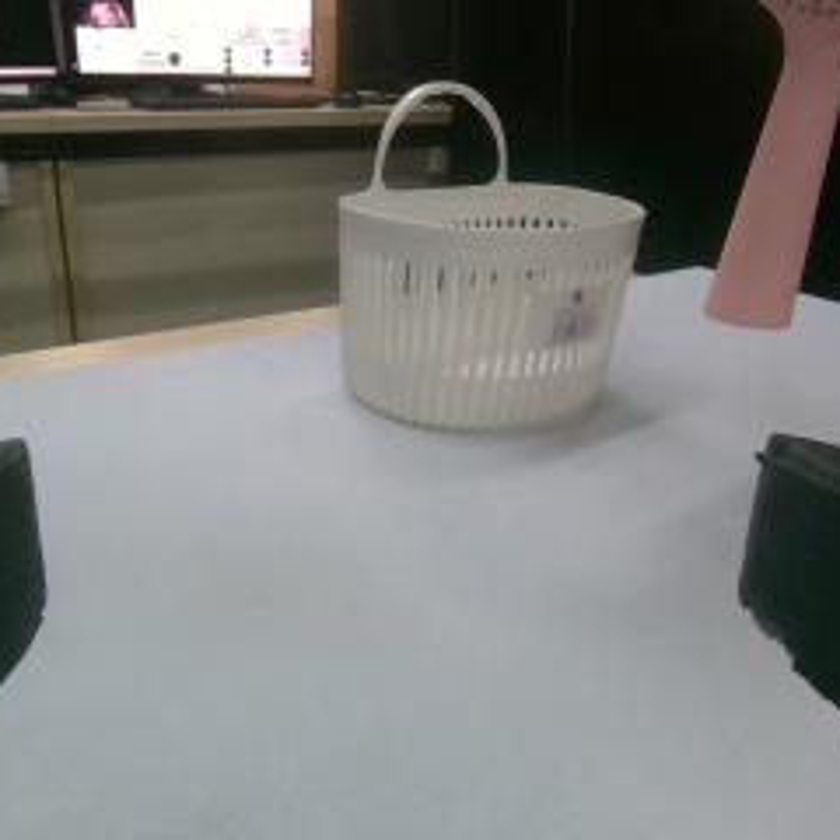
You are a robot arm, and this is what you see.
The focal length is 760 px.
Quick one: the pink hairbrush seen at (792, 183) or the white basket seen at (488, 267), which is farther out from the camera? the white basket
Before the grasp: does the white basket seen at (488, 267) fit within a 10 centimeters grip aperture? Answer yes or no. no
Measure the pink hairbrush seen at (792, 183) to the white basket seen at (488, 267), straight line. 114 millimeters
